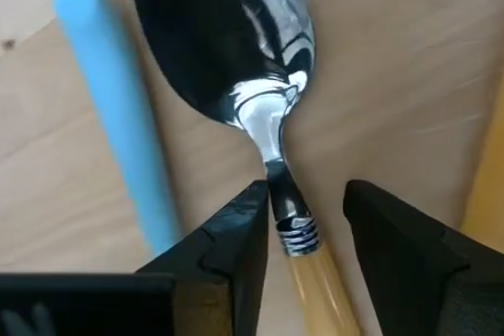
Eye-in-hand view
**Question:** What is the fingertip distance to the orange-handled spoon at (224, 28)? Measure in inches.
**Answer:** approximately 2.1 inches

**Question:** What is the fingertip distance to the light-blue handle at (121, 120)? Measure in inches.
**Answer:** approximately 2.2 inches

